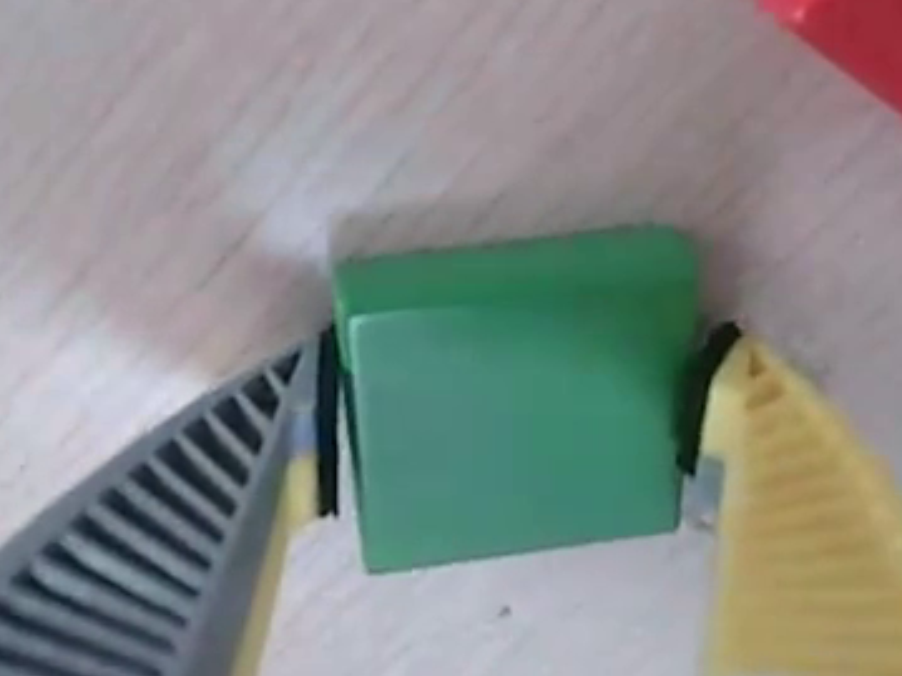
[request] What's the minimum gripper opening that fits around the green square at (521, 405)? Answer in centimetres.
[reply] 3.9 cm.
[request] What is the distance between the camera and the green square at (521, 405)? Answer in centimetres.
[reply] 13.0 cm.
